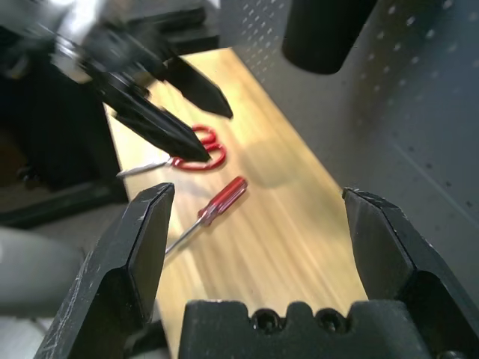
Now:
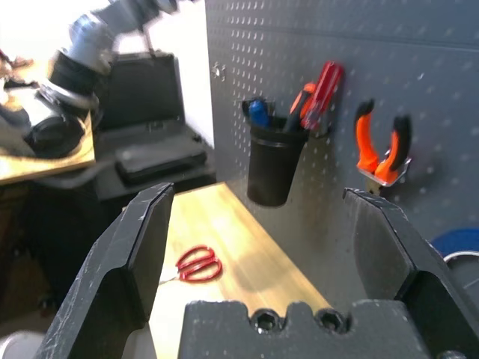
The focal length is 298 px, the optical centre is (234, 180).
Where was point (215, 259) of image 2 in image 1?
[217, 144]
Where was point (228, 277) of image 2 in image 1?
[233, 167]
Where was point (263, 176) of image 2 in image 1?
[320, 13]
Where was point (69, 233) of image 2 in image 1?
[37, 100]
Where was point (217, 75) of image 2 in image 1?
out of view
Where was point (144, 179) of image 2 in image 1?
hidden
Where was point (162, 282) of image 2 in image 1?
[149, 167]
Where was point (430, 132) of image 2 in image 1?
out of view
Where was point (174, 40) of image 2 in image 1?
out of view
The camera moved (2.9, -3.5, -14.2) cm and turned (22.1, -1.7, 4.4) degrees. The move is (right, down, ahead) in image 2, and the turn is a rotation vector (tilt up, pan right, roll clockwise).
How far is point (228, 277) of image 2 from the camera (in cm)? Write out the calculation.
Match in image 1: (233, 167)
Lens distortion: small
With the camera's turn undone = (233, 167) rotated by (-22.1, 1.7, -4.4) degrees = (246, 286)
Parallax in x = 246 - 228 = 18 px
Pixels from centre = 246 - 234 = 12 px
Depth = (focal length * move right - pixels from centre * move ahead) / parallax = (298 * 2.9 - 12 * (-14.2)) / 18 = (864.2 - (-170.4)) / 18 = 1034.6 / 18 = 57.5 cm
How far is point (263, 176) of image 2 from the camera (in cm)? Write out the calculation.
Match in image 1: (320, 13)
Lens distortion: small
With the camera's turn undone = (320, 13) rotated by (-22.1, 1.7, -4.4) degrees = (311, 136)
Parallax in x = 311 - 263 = 48 px
Pixels from centre = 311 - 234 = 77 px
Depth = (focal length * move right - pixels from centre * move ahead) / parallax = (298 * 2.9 - 77 * (-14.2)) / 48 = (864.2 - (-1093.4)) / 48 = 1957.6 / 48 = 40.8 cm
